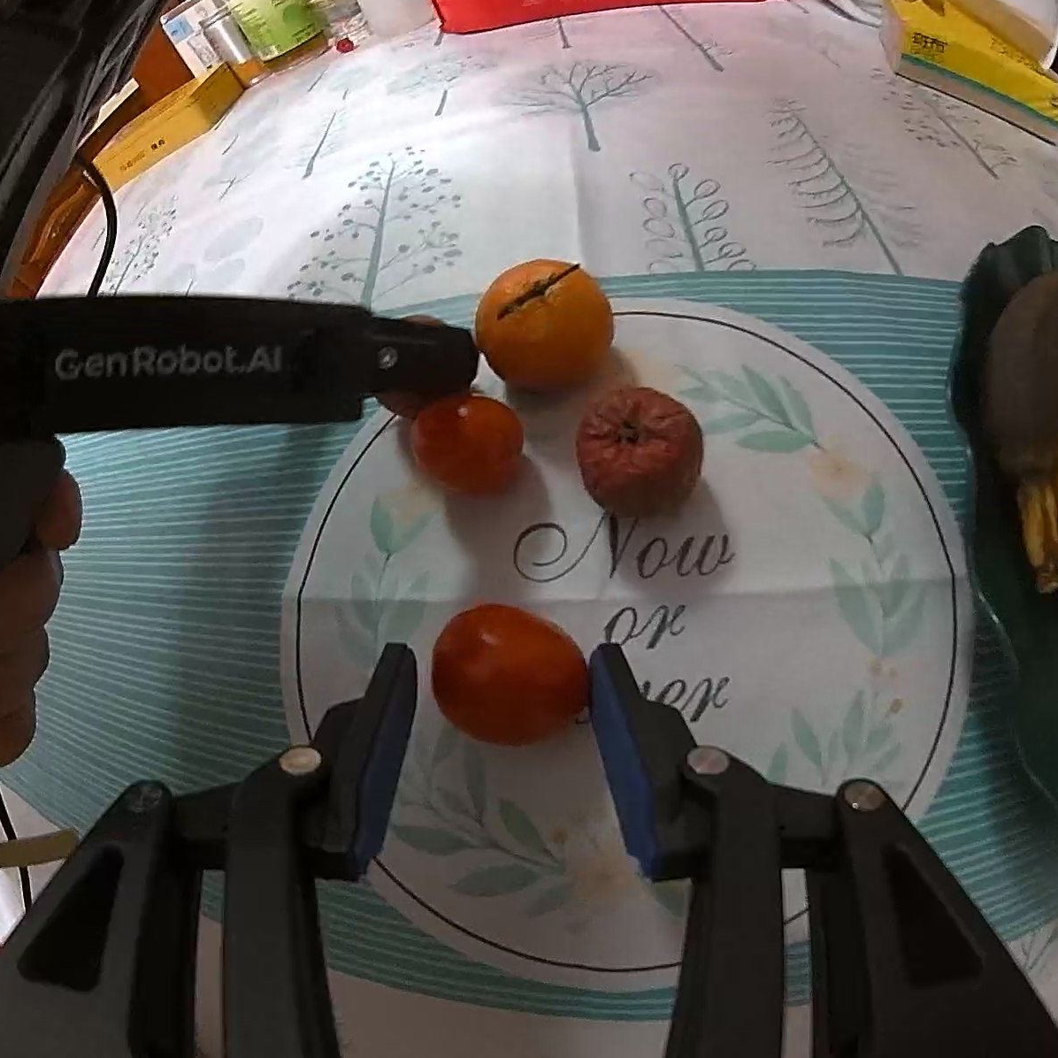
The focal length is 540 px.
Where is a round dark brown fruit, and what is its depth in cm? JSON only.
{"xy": [639, 440], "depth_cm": 12.0}
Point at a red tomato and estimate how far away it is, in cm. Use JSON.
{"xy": [506, 672], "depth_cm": 11.0}
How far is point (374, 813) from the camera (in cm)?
7.5
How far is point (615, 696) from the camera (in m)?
0.097
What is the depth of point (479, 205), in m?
0.204
